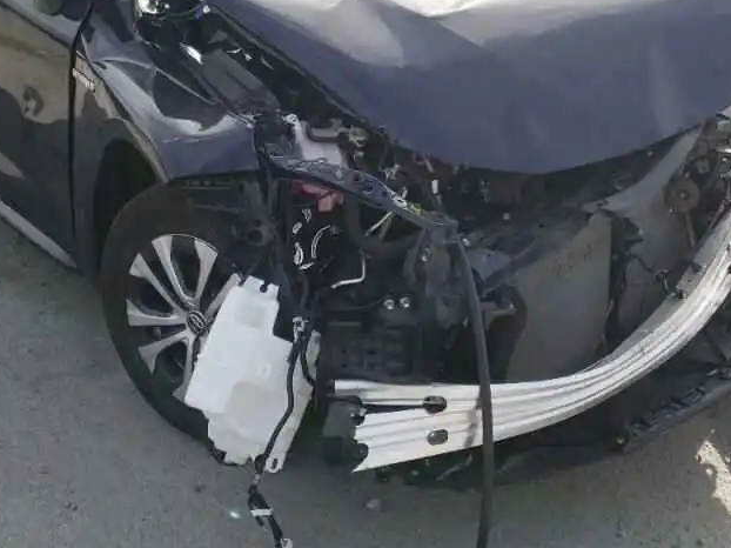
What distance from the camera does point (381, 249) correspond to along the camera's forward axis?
9.57 feet

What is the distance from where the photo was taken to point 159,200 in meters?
3.23

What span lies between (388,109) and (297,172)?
256mm

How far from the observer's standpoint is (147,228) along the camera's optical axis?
3296mm

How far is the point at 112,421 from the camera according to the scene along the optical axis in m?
3.65

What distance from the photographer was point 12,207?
4.16m

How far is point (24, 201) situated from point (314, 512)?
152 centimetres

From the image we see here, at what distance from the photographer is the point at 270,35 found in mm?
2986

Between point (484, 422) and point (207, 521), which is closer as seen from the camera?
point (484, 422)

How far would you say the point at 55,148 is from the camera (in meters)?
3.71

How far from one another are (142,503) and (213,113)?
1068mm

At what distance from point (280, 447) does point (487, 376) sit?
20.0 inches

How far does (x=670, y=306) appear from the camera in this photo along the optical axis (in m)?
3.14

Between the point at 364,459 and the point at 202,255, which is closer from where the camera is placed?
the point at 364,459

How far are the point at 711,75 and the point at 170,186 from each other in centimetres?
143

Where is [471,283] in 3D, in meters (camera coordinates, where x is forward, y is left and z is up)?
(2.71, -0.24, -0.02)

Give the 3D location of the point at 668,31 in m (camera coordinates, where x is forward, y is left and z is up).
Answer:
(3.11, -0.78, 0.63)

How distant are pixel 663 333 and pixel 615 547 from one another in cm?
56

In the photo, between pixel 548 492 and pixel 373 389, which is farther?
pixel 548 492

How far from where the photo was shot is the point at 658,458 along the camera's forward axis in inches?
136

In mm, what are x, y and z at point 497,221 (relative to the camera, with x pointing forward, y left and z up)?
(2985, -324, 129)
